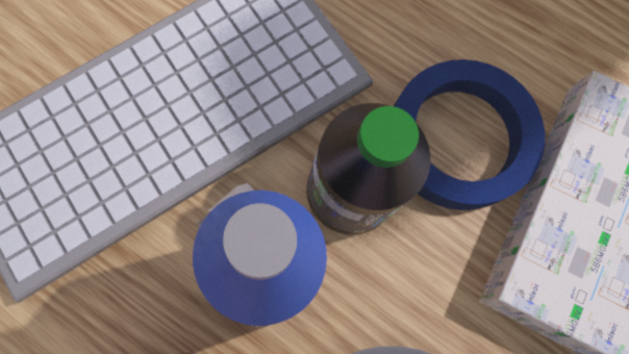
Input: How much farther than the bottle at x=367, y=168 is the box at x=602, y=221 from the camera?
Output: 0.092 m
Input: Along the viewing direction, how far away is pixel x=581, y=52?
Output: 0.512 m
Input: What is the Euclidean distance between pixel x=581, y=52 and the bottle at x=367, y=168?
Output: 0.261 m
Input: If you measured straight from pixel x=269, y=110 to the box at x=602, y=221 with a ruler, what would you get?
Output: 0.237 m
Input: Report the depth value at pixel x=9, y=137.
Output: 0.439 m
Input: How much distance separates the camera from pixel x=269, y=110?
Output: 0.461 m
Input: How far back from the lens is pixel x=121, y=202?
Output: 0.436 m
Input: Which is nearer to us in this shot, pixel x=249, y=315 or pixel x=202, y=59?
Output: pixel x=249, y=315
